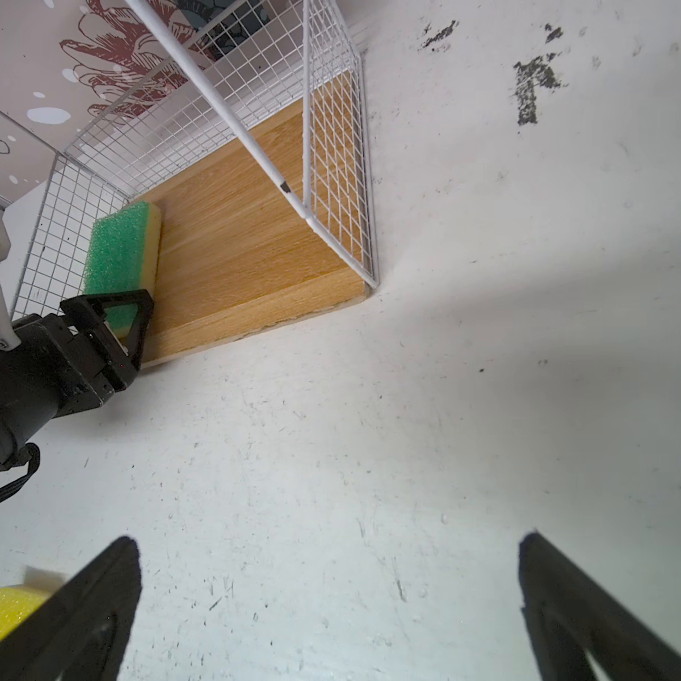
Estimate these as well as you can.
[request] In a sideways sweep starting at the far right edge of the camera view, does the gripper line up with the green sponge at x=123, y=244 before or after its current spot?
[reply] after
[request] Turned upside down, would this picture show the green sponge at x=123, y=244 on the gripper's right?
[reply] yes
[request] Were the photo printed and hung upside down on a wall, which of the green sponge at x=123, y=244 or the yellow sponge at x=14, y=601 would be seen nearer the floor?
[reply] the green sponge
